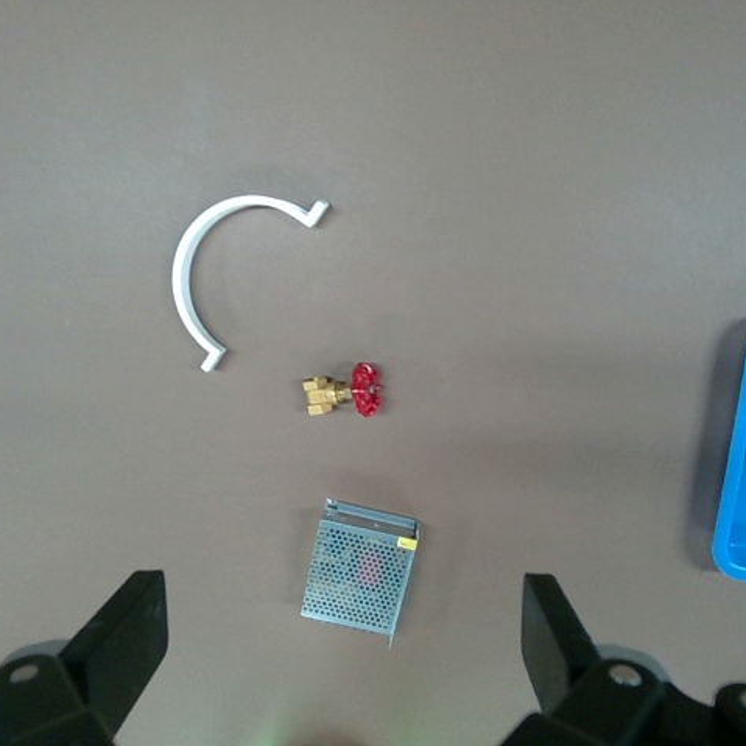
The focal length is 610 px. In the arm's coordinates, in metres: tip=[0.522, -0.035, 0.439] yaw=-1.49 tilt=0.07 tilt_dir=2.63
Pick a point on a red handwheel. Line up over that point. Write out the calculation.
Red handwheel: at (365, 387)
Where the gripper would land: (388, 377)
Error right in the image: about -0.021 m
Error up in the image: about -0.003 m
Image right, in the arm's axes = (cos(yaw), sin(yaw)) = (cos(-1.49), sin(-1.49)) = (0.081, -0.997)
Image up, in the arm's axes = (-sin(yaw), cos(yaw)) = (0.997, 0.081)
Move = error right * image right + error up * image up = -0.021 * (0.081, -0.997) + (-0.003) * (0.997, 0.081) = (-0.005, 0.021) m
New position = tip + move = (0.522, -0.035) + (-0.005, 0.021) = (0.517, -0.014) m
Length of the move = sqrt((-0.005)^2 + 0.021^2) = 0.022 m
Lined up before the move (within 0.02 m)? 0.022 >= 0.02, so no
